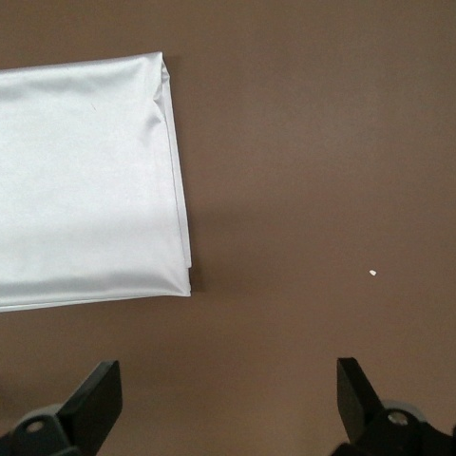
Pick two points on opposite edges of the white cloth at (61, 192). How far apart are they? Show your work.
Actual size: about 34.7 cm
Endpoints: (50, 67), (71, 304)
Size in pixels = sqrt((71 - 50)^2 + (304 - 67)^2) = 238 px
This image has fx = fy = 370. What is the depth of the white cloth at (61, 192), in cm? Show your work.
Depth = focal length * actual size / size in pixels = 370 * 34.7 / 238 = 53.9 cm
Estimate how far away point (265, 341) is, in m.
0.580
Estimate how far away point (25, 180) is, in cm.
53.7
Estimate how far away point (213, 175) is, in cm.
54.0
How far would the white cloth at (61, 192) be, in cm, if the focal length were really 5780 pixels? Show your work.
Depth = focal length * actual size / size in pixels = 5780 * 34.7 / 238 = 842.7 cm
